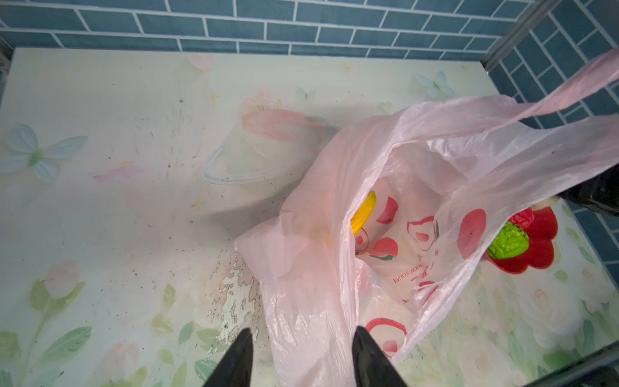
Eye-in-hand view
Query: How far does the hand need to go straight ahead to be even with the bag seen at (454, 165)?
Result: around 6.7 in
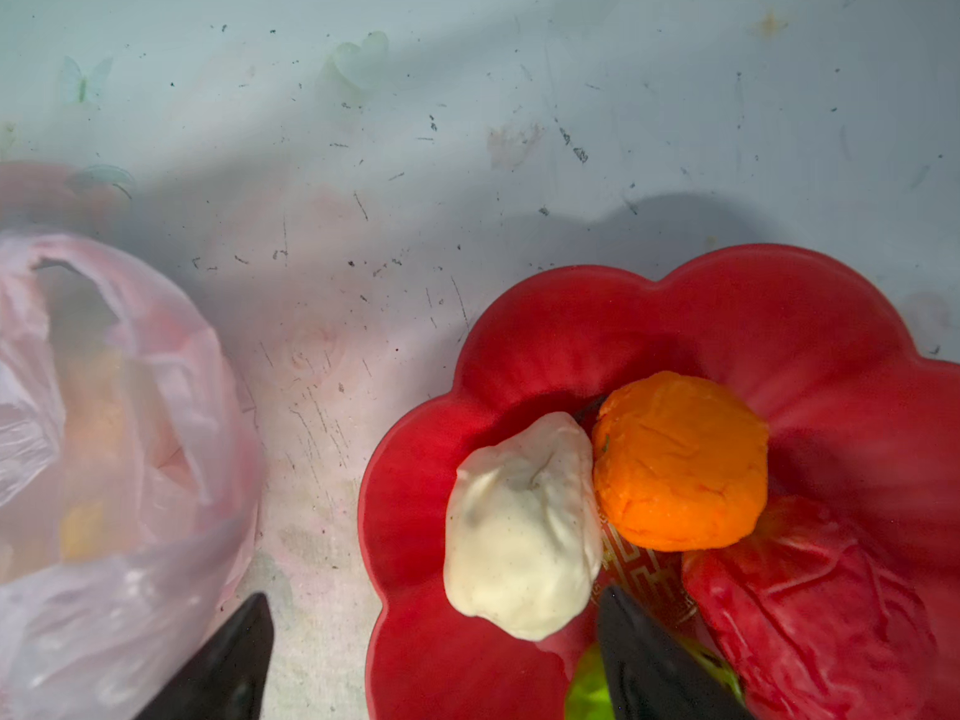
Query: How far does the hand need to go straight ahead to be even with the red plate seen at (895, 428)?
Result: around 2.7 in
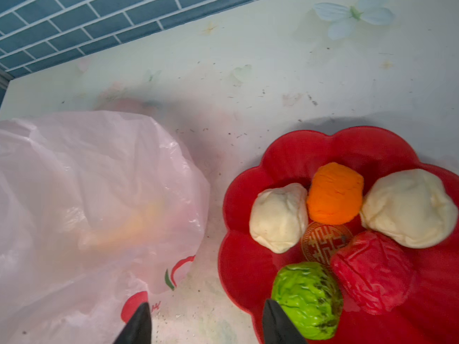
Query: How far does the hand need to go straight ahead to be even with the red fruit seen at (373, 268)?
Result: around 3.8 in
